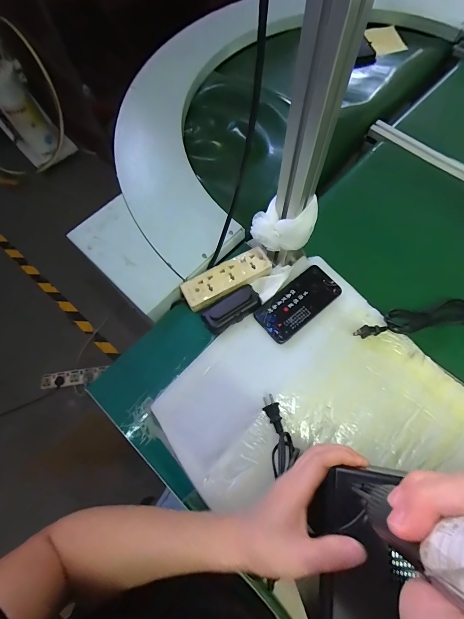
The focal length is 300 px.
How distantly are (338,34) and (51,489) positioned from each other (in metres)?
1.369

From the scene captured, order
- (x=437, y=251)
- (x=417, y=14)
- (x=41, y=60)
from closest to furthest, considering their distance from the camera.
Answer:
(x=437, y=251)
(x=417, y=14)
(x=41, y=60)

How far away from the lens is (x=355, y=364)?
50.7 centimetres

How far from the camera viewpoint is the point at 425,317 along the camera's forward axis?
20.86 inches

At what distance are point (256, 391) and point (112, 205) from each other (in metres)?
0.470

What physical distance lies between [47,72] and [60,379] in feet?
4.306

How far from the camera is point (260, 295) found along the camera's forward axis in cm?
55.4

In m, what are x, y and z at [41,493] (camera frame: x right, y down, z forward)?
(-0.659, 0.636, 1.035)

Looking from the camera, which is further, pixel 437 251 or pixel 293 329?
pixel 437 251

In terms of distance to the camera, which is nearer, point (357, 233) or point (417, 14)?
point (357, 233)

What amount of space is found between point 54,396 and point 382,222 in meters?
1.449

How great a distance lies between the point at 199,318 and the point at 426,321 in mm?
402

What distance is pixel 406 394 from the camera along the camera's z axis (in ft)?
1.573

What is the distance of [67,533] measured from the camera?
0.337m

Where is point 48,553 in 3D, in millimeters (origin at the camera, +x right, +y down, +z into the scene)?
(-197, 262, 322)

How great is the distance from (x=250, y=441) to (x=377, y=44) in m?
1.098

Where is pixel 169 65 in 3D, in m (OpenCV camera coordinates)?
(-0.169, -0.661, 0.813)

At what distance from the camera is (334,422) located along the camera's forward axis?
0.473 meters

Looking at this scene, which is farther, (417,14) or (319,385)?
(417,14)

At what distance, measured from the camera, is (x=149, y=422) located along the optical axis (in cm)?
49.1

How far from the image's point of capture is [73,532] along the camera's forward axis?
1.110 ft

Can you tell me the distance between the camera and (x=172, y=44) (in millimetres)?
814

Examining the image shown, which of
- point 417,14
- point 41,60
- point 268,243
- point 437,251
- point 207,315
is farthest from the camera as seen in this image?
point 41,60
